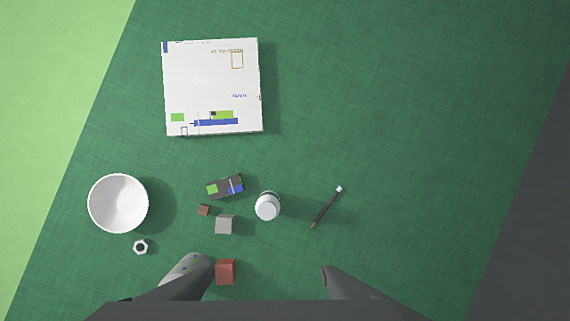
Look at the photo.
<question>how far left or right do the fingers have to go to be in line with the bottle @ [267, 205]</question>
<answer>left 0.6 inches</answer>
<question>How deep is the cube @ [204, 209] relative to the fingertips, in the gripper's pointing direction?</question>
<answer>13.1 inches</answer>
<question>Is the gripper going to be short of the box @ [212, 86] even after moving 20 inches in the direction it points? Write 1 for yes and 0 for no.</question>
<answer>0</answer>
<question>the box @ [225, 186] relative to the jaws, all three axes please</question>
<answer>left 3.9 inches, then up 0.5 inches, then forward 13.0 inches</answer>
